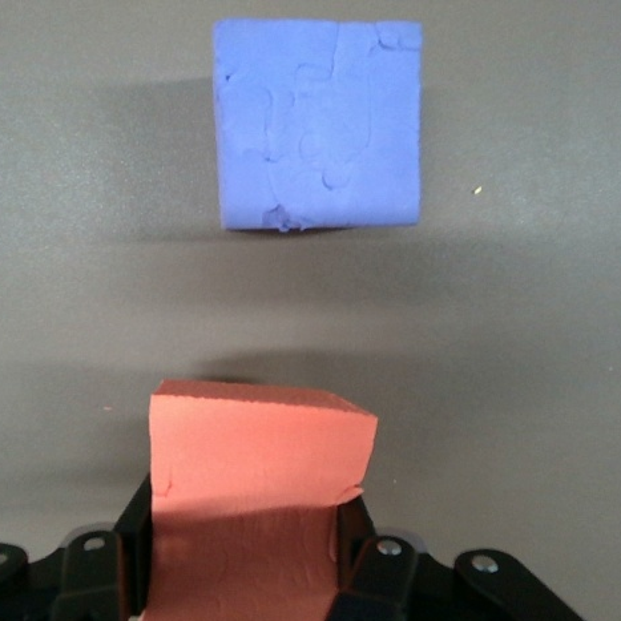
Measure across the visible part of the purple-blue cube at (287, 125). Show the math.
Actual size ≈ 6.2 cm
Edge pixels: (216, 125), (419, 125)
Size in pixels = 419 - 216 = 203 px
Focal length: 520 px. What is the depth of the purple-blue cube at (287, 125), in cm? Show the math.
Distance from the camera = focal length · actual size / size in pixels = 520 · 6.2 / 203 = 15.9 cm
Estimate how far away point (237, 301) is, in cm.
21.7
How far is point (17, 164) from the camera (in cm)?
19.7
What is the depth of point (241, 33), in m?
0.146
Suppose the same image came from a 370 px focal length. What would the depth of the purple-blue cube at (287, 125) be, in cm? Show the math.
Distance from the camera = focal length · actual size / size in pixels = 370 · 6.2 / 203 = 11.3 cm
